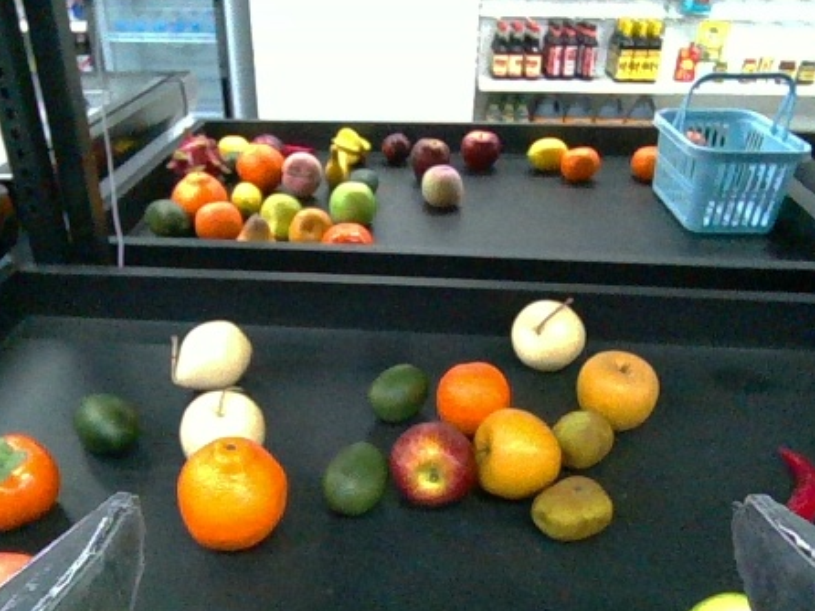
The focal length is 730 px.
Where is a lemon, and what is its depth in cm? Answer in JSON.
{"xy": [254, 200], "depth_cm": 154.1}
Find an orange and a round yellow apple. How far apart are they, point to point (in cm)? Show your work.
Orange: pixel (472, 396), depth: about 78.9 cm
Round yellow apple: pixel (620, 388), depth: about 81.5 cm
Gap in the image plane: about 17.0 cm
Depth gap = 81.5 - 78.9 = 2.6 cm
Straight-line distance = sqrt(gap in the image plane^2 + depth gap^2) = sqrt(17.0^2 + 2.6^2) = 17.2 cm
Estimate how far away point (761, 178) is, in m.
1.496
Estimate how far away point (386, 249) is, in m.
1.193
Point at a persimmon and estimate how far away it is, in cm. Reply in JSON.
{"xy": [4, 480], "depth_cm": 64.8}
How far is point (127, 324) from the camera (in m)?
1.044
